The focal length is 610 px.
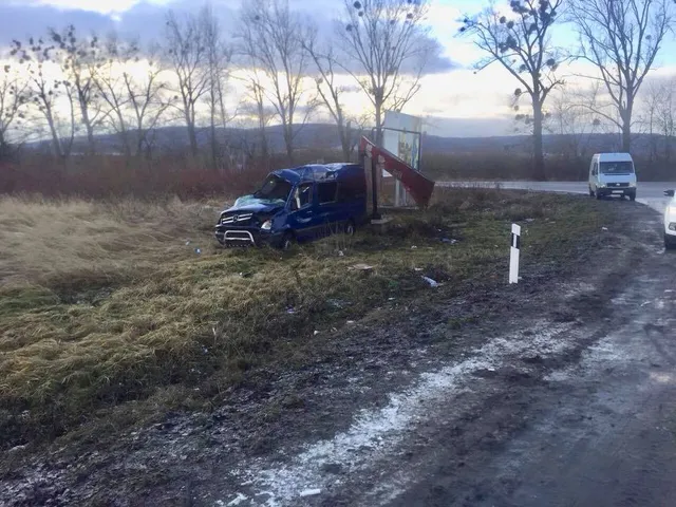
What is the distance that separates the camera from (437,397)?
544 centimetres

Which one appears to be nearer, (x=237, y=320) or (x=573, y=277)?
(x=237, y=320)

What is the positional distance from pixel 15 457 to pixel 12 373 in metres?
1.78

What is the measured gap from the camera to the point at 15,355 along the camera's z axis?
6.80 meters

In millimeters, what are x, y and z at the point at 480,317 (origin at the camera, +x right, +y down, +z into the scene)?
(1863, 838, 8016)

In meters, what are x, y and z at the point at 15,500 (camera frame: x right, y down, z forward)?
(-2.17, 1.66, 4.11)

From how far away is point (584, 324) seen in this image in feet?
24.9

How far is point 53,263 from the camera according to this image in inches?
460

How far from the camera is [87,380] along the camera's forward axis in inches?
242

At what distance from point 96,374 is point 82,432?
1291 mm

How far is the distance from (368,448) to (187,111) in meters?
58.6

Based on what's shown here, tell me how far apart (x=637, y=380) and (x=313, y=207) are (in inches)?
436

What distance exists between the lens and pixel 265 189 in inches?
638

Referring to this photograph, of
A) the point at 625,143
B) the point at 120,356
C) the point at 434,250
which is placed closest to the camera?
the point at 120,356

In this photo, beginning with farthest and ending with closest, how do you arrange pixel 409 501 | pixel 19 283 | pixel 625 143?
pixel 625 143
pixel 19 283
pixel 409 501

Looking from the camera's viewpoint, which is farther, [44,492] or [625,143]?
[625,143]

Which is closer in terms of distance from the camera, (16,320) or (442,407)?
(442,407)

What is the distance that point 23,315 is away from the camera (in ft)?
28.2

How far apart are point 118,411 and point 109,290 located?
18.4ft

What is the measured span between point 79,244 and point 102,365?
803 centimetres

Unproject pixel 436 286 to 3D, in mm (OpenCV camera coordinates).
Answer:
(1658, 559, 10266)

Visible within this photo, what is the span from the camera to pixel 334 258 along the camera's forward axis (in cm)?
1315

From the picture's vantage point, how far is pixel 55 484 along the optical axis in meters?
4.26
